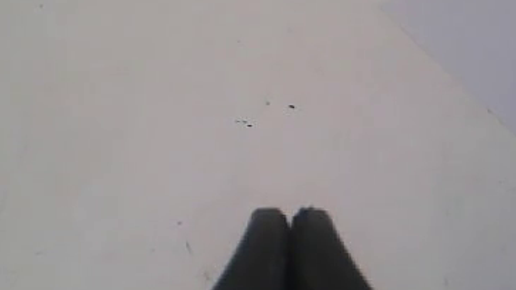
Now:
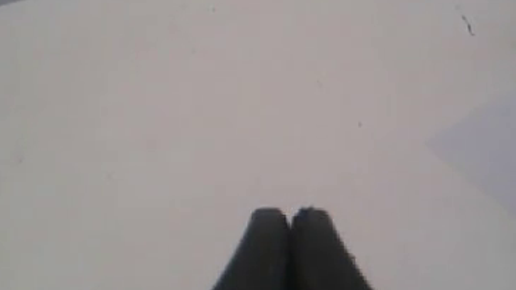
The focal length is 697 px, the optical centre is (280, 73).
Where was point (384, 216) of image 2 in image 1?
[329, 73]
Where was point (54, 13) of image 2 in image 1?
out of view
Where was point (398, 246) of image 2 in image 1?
[340, 102]
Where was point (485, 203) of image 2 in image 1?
[432, 69]
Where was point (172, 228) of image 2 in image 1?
[106, 63]
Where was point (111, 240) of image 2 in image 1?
[39, 70]
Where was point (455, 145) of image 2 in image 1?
[409, 11]
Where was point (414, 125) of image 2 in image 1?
out of view
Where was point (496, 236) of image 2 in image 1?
[439, 101]
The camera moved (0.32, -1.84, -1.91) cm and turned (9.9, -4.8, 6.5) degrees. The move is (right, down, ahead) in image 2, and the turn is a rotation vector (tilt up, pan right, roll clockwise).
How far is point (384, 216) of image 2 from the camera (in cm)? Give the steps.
In image 1: (329, 73)
Lens distortion: small
Without the rotation = (329, 73) rotated by (-9.9, 4.8, -6.5) degrees = (396, 186)
Disparity in y = 186 − 216 = -30 px
Pixels from centre = 186 − 73 = 113 px
Depth = (focal length × move down − pixels from centre × move ahead) / disparity = (697 × (-1.84) − 113 × (-1.91)) / (-30) = (-1282.48 − (-215.83)) / (-30) = -1066.65 / (-30) = 35.6 cm
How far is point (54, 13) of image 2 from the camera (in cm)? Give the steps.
In image 1: out of view, so can't triangulate
Depth by eye ≈ 69.2 cm
